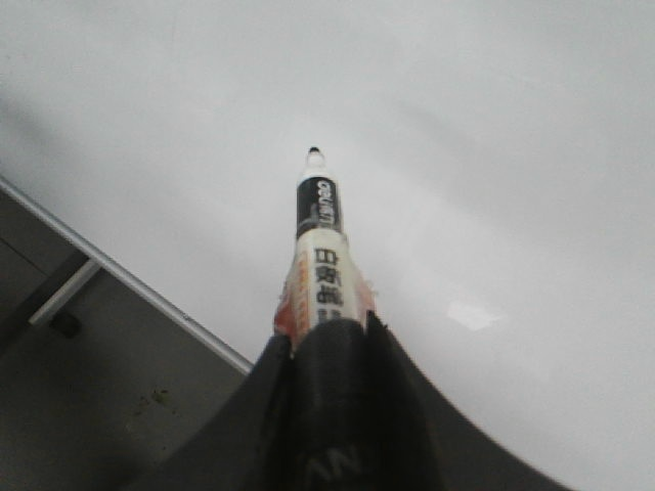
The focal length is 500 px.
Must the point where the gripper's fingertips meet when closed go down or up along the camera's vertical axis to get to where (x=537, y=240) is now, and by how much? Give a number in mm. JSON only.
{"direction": "up", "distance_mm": 28}

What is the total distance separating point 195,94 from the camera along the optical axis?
37.2 centimetres

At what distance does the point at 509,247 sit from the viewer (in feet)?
0.92

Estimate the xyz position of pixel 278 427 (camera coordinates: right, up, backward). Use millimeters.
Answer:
(-7, -30, -79)

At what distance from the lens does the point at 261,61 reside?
330 mm

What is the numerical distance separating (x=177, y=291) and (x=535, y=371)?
12.52 inches

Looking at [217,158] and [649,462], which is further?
[217,158]

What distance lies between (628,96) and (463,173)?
8.4 cm

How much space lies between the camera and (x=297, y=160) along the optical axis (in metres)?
0.34

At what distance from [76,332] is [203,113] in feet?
3.50

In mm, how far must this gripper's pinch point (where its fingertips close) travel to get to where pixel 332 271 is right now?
23

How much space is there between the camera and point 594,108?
0.23 m

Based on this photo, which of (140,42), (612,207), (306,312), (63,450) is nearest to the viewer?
(306,312)

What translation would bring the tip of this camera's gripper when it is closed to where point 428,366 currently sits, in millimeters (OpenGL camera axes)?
(67, -58, -225)

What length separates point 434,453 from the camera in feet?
0.22

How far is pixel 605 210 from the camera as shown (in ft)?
0.81

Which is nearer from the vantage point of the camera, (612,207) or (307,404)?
(307,404)

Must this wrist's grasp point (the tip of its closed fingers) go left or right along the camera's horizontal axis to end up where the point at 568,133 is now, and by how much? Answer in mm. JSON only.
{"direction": "right", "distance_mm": 114}

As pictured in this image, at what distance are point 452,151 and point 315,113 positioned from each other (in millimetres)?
93

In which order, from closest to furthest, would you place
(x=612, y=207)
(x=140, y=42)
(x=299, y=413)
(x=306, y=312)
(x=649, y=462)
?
(x=299, y=413) → (x=306, y=312) → (x=612, y=207) → (x=649, y=462) → (x=140, y=42)

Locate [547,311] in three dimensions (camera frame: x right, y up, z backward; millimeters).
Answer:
(123, -43, -281)

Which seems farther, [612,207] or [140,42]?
[140,42]

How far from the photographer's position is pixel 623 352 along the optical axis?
266mm

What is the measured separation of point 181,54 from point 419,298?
240 millimetres

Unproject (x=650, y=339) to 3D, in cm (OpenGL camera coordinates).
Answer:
(16.4, -5.3, -25.6)

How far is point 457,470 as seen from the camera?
0.210ft

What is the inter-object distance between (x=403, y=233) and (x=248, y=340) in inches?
7.75
